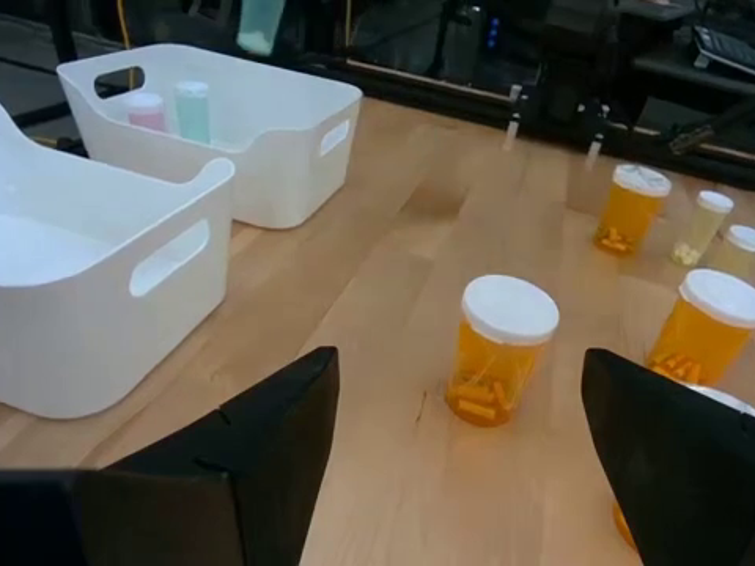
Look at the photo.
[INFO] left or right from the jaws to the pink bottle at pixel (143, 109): left
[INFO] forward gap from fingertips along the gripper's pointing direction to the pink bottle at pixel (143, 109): 12 inches
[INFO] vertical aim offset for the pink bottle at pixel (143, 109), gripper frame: up: 2 inches
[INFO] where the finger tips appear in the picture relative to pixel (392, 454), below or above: above
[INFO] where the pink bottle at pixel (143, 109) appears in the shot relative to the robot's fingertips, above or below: above
